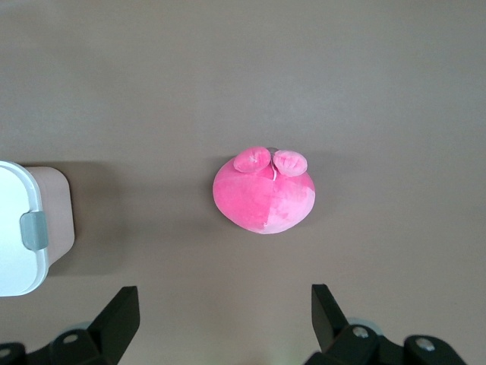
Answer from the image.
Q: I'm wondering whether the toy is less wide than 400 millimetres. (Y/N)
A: Y.
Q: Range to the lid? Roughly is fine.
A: 494 millimetres.
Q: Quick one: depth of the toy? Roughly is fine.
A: 478 millimetres.
